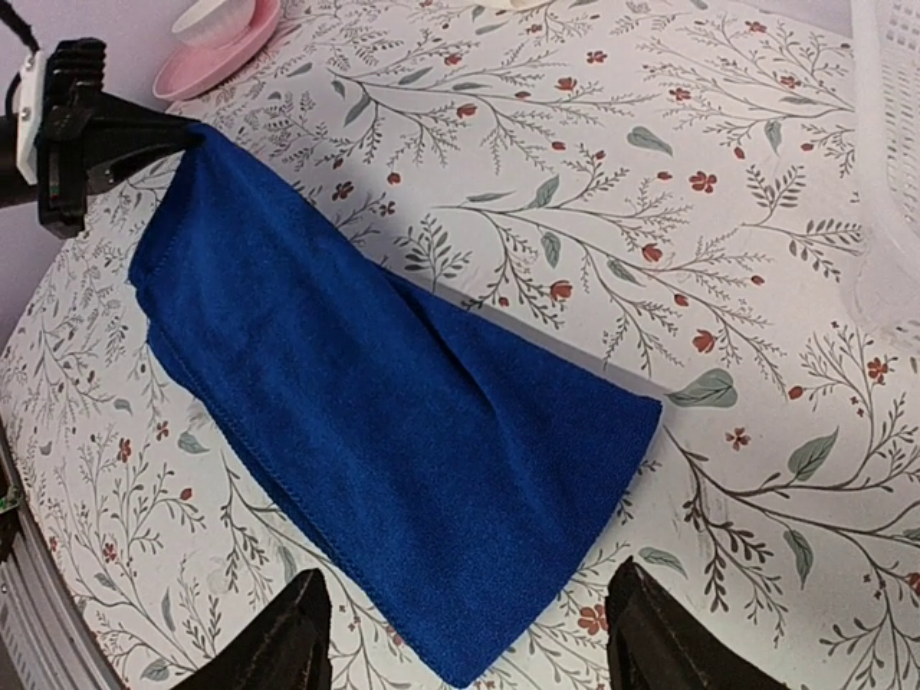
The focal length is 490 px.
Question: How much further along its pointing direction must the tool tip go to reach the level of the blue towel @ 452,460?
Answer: About 0.11 metres, forward only.

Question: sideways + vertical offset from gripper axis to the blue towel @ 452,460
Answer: It's 0.01 metres left and 0.05 metres down.

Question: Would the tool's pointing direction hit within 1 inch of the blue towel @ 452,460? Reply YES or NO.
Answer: NO

